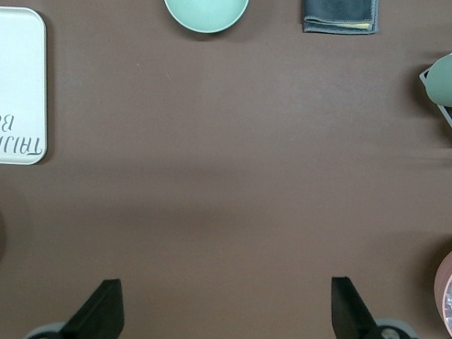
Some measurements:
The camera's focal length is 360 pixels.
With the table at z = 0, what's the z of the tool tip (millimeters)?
452 mm
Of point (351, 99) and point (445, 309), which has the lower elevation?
point (351, 99)
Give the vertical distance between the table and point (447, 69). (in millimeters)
89 mm
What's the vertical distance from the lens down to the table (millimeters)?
609 mm
